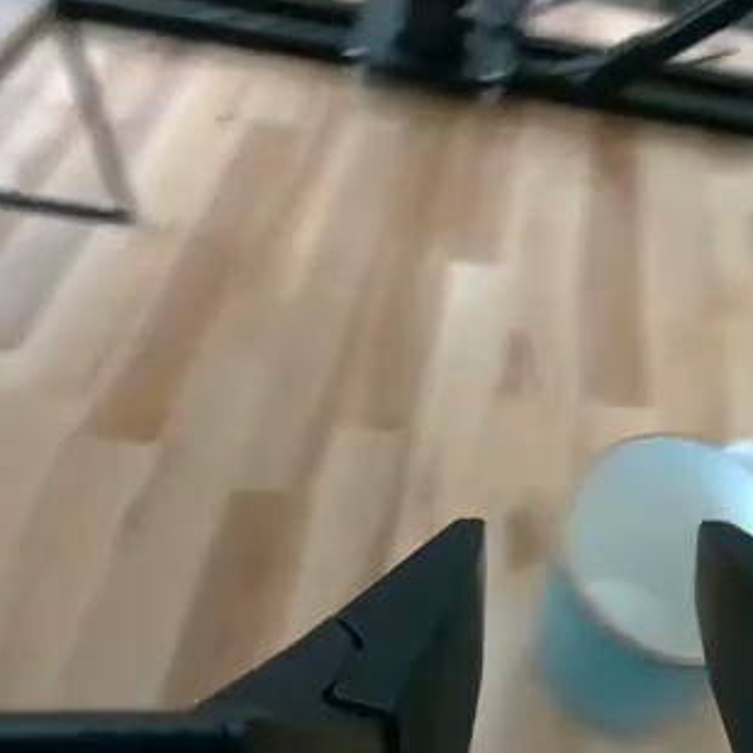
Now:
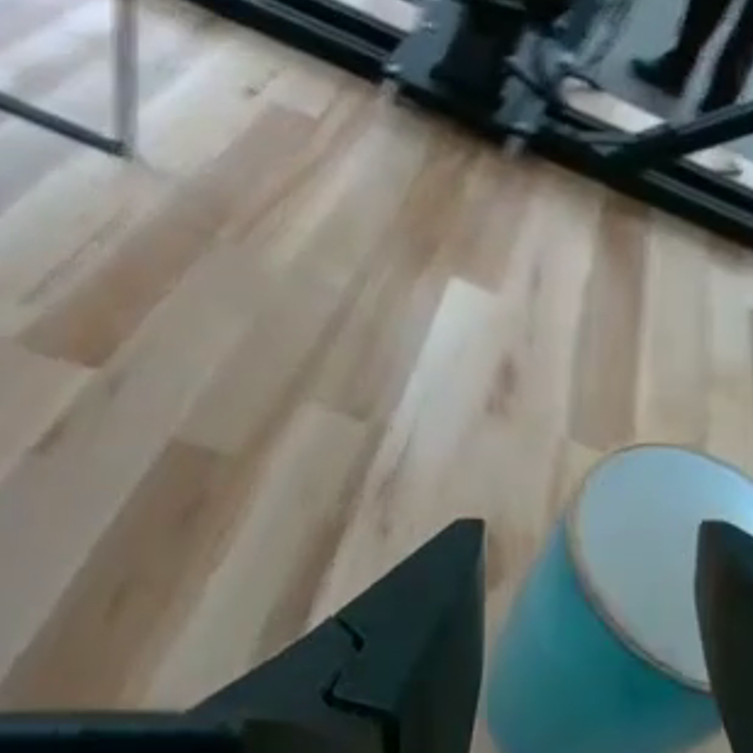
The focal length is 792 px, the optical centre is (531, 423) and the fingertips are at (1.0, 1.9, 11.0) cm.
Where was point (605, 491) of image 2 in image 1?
[609, 484]
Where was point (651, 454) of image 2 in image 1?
[651, 446]
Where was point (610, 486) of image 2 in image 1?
[614, 479]
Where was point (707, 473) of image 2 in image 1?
[706, 464]
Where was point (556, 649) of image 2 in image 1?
[575, 637]
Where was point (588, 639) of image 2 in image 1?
[596, 633]
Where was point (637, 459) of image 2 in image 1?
[637, 451]
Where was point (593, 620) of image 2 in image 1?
[595, 620]
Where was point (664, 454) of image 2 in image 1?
[663, 445]
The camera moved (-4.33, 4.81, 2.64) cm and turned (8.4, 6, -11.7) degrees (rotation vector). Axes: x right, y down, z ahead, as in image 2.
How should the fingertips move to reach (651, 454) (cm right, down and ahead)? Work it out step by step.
In image 1: (651, 446)
Lens distortion: small
Corrected for the turn = (651, 446) rotated by (-8.4, -6, 11.7) degrees = (550, 578)
Disparity in y = 578 - 454 = 124 px
Pixels from centre = 578 - 423 = 155 px
Depth = (focal length · move down - pixels from centre · move ahead) / disparity = (792 · 4.81 - 155 · 2.64) / 124 = (3809.52 - 409.2) / 124 = 3400.32 / 124 = 27.4 cm
Right of the camera = (x - centre x) · depth / focal length = (651 - 531) · 27.4 / 792 = 4.2 cm
Down from the camera = (y - centre y) · depth / focal length = (454 - 423) · 27.4 / 792 = 1.1 cm
Offset = (right, down, depth) - fingertips = (4.2, 1.1, 27.4) - (1.0, 1.9, 11.0) = (3.2, -0.8, 16.4) cm
Would the fingertips close on that exact spot? no
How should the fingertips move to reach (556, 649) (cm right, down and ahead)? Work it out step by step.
In image 1: (575, 637)
Lens distortion: small
Corrected for the turn = (575, 637) rotated by (-8.4, -6, 11.7) degrees = (433, 764)
Disparity in x = 433 - 556 = -123 px
Pixels from centre = 433 - 531 = -98 px
Depth = (focal length · move right - pixels from centre · move ahead) / disparity = (792 · (-4.33) - (-98) · 2.64) / (-123) = (-3429.36 - (-258.72)) / (-123) = -3170.64 / (-123) = 25.8 cm
Right of the camera = (x - centre x) · depth / focal length = (556 - 531) · 25.8 / 792 = 0.8 cm
Down from the camera = (y - centre y) · depth / focal length = (649 - 423) · 25.8 / 792 = 7.4 cm
Offset = (right, down, depth) - fingertips = (0.8, 7.4, 25.8) - (1.0, 1.9, 11.0) = (-0.2, 5.5, 14.8) cm
Would the fingertips close on that exact spot? no
